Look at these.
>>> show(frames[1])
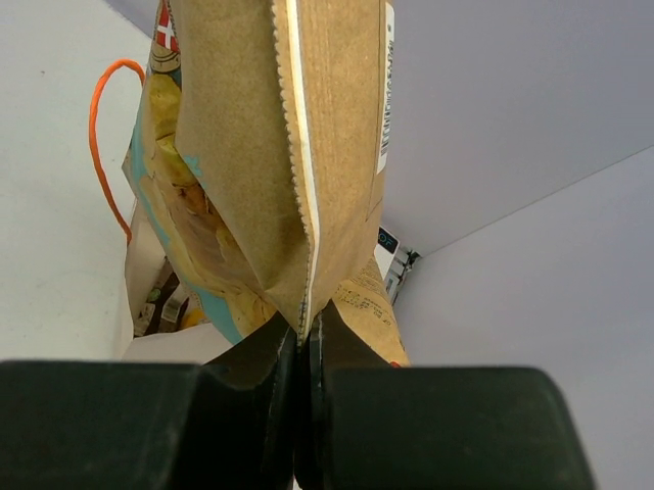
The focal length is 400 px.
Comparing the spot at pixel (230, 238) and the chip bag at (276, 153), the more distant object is the spot at pixel (230, 238).
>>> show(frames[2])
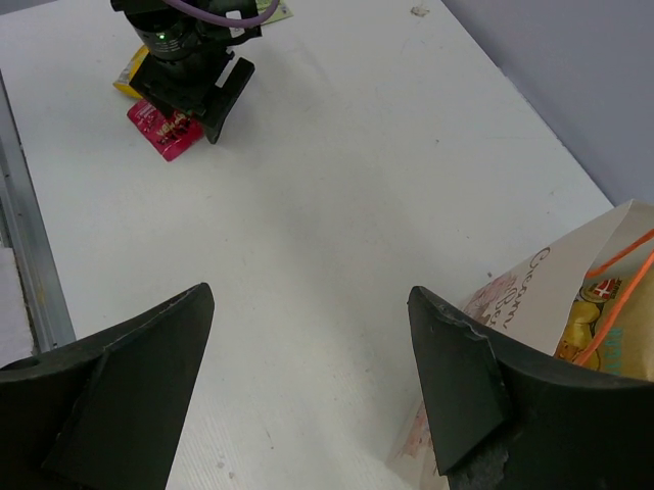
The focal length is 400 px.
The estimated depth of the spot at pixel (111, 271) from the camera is 48.7cm.
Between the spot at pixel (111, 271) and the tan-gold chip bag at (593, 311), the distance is 49.8cm.
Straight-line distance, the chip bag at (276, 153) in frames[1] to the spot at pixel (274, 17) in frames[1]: 2.5cm.
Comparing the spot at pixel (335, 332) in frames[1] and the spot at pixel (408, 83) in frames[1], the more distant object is the spot at pixel (408, 83) in frames[1].
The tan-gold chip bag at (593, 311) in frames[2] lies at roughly 28.0cm from the camera.
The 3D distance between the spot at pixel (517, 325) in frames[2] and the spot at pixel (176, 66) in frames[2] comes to 41.4cm.
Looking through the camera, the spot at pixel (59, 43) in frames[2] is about 61.8cm away.
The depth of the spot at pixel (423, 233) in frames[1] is 72.4cm.
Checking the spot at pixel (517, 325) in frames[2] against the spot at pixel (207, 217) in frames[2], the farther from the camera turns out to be the spot at pixel (207, 217) in frames[2].
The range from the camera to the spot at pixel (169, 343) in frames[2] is 10.8cm.
